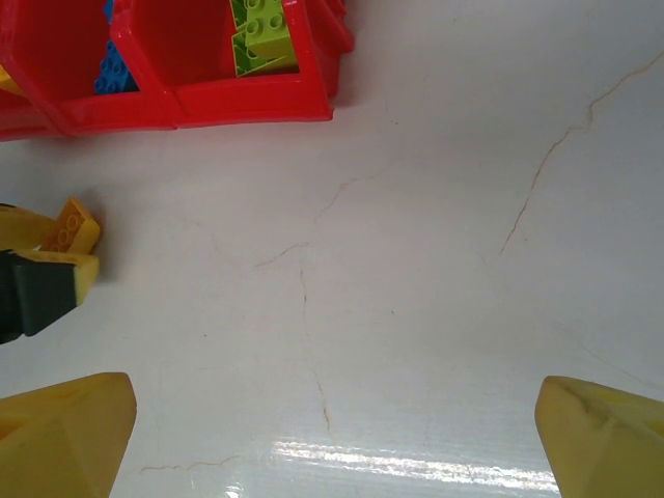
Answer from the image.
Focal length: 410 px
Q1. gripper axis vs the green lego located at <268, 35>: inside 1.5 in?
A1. No.

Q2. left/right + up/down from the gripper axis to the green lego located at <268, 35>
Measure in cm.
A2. left: 4.0, then up: 7.7

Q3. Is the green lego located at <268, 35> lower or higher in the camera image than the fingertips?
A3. Higher.

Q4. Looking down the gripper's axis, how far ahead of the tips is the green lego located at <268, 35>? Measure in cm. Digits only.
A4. 20.2

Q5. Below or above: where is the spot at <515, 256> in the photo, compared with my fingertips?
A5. Above.

